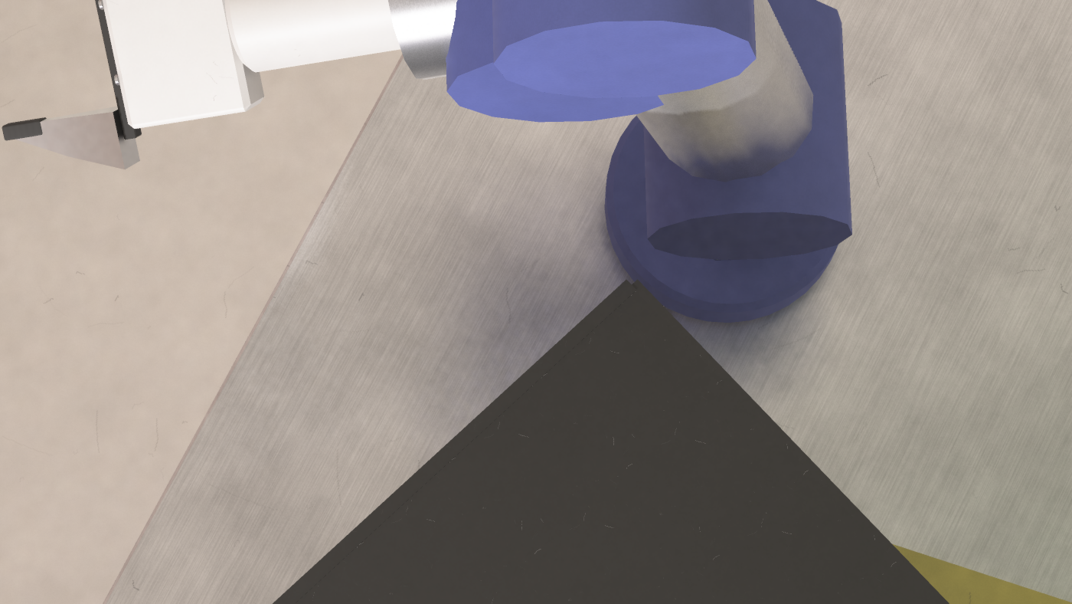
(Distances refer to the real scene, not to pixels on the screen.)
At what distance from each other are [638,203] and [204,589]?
1.042 ft

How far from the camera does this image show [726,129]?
121.9 centimetres

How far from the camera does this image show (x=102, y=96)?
2163mm

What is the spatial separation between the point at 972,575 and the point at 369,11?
1.705 feet

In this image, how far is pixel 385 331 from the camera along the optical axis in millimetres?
1500

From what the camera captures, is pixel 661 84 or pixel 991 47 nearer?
pixel 661 84

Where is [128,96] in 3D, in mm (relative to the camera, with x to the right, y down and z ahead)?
(-181, -91, 1192)

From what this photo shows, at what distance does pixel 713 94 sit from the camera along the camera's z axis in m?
1.167

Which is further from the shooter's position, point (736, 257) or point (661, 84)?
point (736, 257)

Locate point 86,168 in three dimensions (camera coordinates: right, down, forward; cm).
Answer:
(-35.9, -10.7, 215.0)

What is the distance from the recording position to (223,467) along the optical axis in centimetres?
148.4

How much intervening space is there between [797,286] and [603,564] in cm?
40.0

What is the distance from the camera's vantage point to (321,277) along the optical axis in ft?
4.942

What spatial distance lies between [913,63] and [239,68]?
49.4 cm

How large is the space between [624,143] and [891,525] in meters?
0.256

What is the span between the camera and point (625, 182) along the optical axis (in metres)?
1.482

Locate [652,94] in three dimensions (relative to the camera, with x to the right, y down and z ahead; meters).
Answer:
(0.048, -0.085, 1.098)

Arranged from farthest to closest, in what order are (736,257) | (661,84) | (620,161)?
(620,161) > (736,257) > (661,84)

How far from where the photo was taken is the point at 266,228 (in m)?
2.140

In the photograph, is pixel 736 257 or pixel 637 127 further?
pixel 637 127

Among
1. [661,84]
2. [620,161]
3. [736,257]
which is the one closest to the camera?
[661,84]

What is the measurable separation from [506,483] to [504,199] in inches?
16.67

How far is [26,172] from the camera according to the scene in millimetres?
2149
